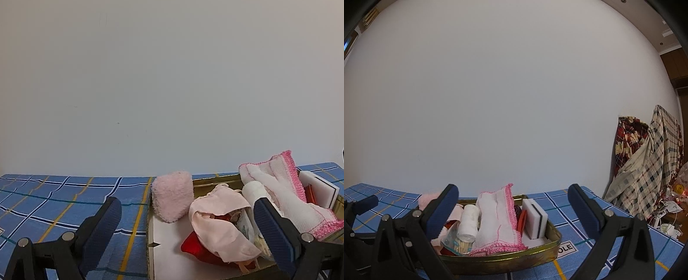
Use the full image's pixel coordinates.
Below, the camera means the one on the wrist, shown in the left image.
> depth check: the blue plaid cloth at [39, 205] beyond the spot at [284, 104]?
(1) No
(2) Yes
(1)
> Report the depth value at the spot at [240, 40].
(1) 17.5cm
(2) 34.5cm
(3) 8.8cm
(2)
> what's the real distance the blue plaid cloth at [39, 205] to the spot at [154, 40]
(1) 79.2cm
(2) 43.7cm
(2)
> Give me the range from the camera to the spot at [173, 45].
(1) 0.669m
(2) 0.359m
(2)
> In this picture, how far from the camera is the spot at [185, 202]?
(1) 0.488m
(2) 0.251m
(2)
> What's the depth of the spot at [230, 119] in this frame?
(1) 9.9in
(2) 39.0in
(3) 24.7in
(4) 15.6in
(4)
